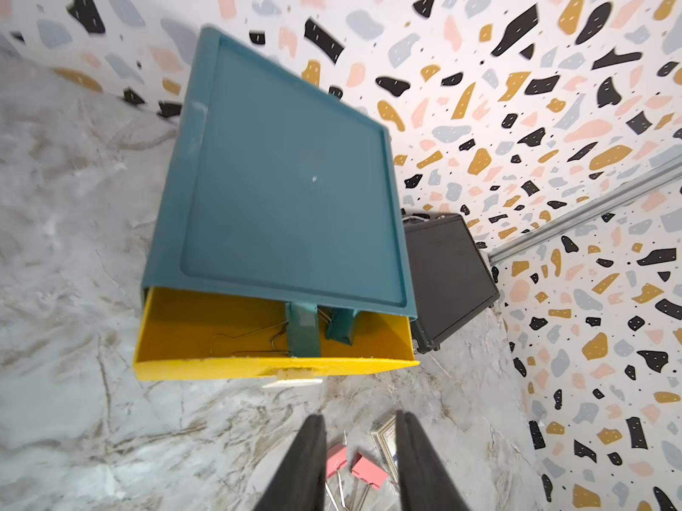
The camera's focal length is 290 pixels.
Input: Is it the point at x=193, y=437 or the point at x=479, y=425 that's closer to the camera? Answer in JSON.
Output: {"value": "point at x=193, y=437"}
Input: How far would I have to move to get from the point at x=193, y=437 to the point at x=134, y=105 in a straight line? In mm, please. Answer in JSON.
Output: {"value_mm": 424}
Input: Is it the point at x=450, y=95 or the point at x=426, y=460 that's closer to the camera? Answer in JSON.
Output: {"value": "point at x=426, y=460"}
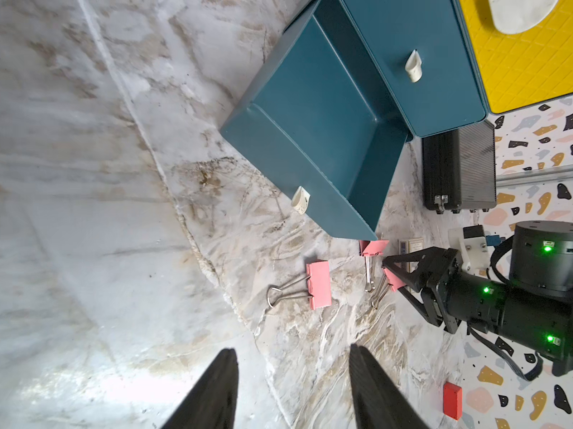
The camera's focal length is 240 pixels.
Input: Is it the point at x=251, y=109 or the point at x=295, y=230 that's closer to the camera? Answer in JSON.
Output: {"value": "point at x=251, y=109"}
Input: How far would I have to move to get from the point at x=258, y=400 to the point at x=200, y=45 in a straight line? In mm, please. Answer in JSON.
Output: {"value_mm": 320}
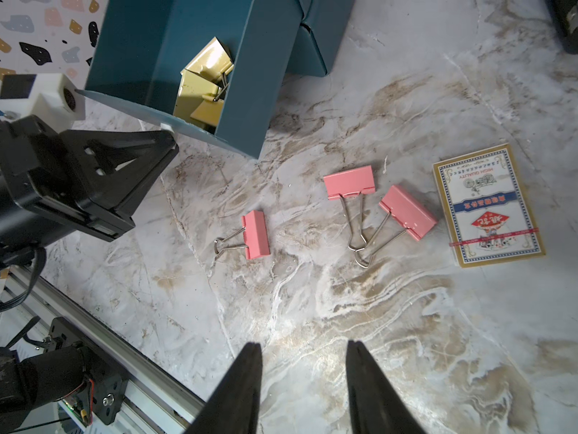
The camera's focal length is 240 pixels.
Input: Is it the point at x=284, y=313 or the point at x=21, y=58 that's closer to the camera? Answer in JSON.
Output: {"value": "point at x=284, y=313"}
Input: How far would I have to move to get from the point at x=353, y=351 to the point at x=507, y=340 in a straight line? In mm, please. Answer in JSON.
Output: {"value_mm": 193}
